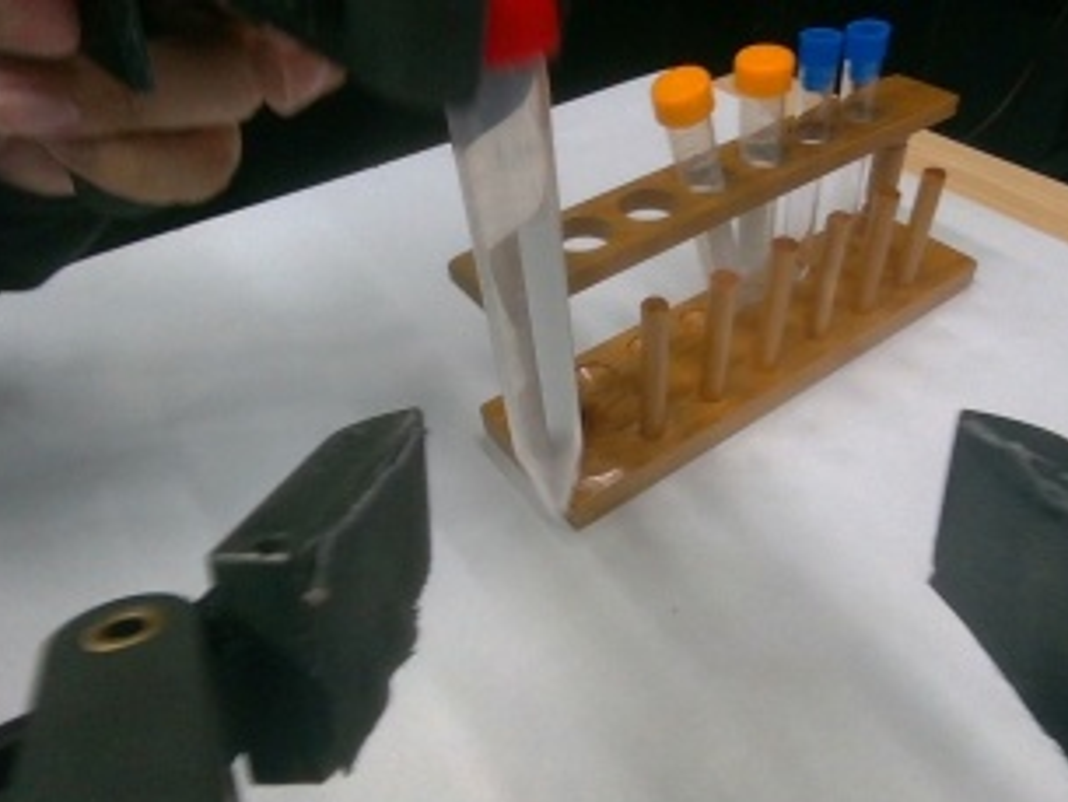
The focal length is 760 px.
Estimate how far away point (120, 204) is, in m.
0.190
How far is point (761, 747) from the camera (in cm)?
22.1
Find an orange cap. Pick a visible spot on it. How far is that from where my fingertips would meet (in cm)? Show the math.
Where the fingertips would meet: pixel (668, 464), depth ~ 11.2 cm
Orange cap: pixel (684, 85), depth ~ 25.5 cm
Forward = object depth - fingertip depth = 25.5 - 11.2 = 14.3 cm
Right of the fingertips ~ 1.7 cm
Down from the fingertips ~ -11.9 cm
Distance = sqrt(forward**2 + right**2 + down**2) = sqrt(14.3**2 + 1.7**2 + (-11.9)**2) = 18.7 cm
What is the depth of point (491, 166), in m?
0.119
